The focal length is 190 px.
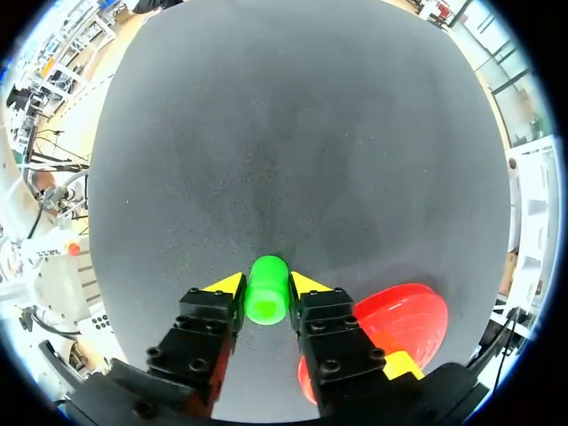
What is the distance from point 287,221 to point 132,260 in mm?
151

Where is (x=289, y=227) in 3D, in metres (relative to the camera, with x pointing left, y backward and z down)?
(-0.011, -0.130, 0.014)

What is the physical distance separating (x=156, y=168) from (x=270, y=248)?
0.12 m

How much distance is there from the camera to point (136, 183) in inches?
5.45

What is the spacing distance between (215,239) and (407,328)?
177mm

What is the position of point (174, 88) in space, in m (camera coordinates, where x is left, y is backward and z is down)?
(0.097, -0.138, -0.117)

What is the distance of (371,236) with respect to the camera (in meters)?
0.13

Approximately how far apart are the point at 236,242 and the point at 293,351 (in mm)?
110

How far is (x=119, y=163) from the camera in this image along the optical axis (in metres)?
0.14

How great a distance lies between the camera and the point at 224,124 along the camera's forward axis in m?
0.13

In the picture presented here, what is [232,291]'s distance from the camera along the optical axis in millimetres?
83

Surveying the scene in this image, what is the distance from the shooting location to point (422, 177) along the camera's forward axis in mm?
124

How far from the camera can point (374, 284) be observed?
126 mm

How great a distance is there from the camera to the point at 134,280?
13.8 centimetres

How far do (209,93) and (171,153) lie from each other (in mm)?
61

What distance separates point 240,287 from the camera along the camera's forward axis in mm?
91

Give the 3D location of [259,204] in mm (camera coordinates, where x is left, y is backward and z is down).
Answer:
(10, -132, -2)

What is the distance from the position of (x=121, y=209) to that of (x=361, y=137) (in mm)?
225
